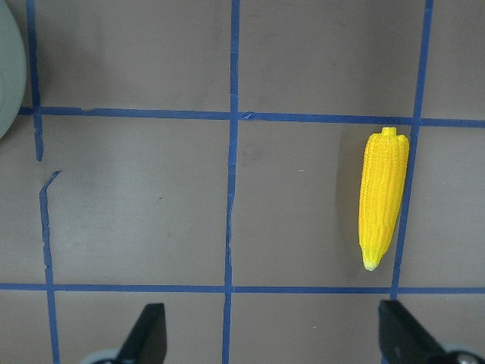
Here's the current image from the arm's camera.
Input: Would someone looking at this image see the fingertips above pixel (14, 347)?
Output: Yes.
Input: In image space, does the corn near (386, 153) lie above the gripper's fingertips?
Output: Yes.
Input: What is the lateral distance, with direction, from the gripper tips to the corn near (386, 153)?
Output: Looks like 0.154 m right.
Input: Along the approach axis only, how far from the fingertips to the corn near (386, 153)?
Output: Still 0.265 m.
